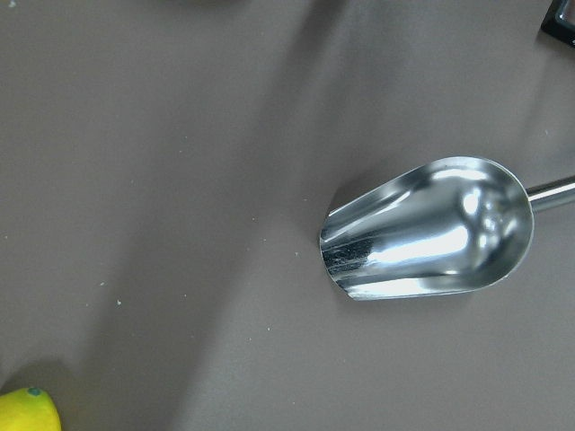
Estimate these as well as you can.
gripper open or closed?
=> can't tell, no gripper visible
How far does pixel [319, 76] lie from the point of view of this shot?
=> 32.4 centimetres.
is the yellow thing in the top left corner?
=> no, it's in the bottom left
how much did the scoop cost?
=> can't tell from a photo
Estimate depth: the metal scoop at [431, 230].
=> 29.9 centimetres.
